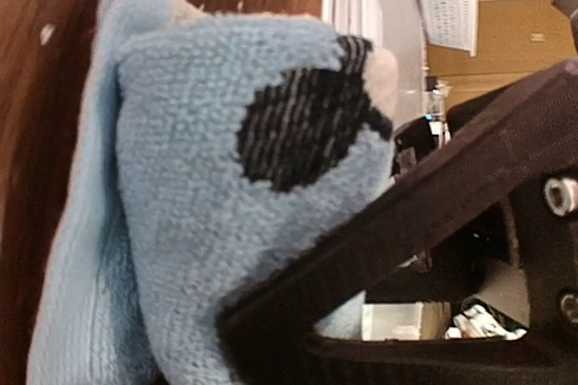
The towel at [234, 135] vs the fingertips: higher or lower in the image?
higher
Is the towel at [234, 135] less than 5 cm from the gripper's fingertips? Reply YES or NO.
NO
